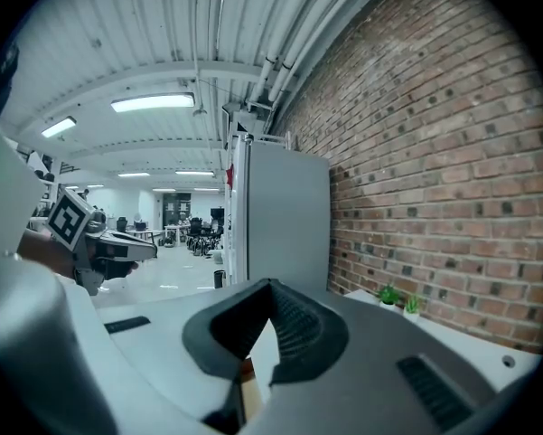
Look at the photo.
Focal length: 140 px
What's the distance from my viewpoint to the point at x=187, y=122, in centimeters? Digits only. 196.8
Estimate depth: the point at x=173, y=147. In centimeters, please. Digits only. 238.4
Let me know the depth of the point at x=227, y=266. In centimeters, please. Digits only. 107.0
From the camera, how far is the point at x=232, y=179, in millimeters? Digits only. 763
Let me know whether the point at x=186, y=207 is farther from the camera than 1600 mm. Yes
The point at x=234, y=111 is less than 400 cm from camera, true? Yes
